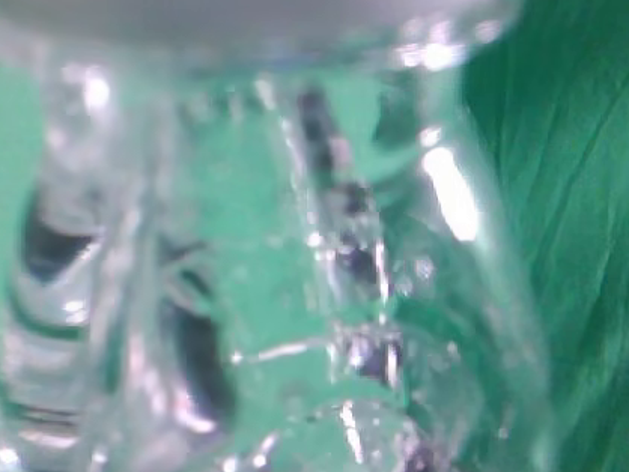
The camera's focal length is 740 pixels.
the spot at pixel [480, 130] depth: 41.0cm.
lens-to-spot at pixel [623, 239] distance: 38.3cm.
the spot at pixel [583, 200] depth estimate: 39.1cm.
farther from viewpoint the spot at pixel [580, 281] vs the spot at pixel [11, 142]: The spot at pixel [580, 281].
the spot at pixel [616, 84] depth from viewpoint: 39.6cm.
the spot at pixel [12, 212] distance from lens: 19.6cm.
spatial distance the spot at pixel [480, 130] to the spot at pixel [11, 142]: 27.8cm.
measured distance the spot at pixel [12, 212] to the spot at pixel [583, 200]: 29.4cm.
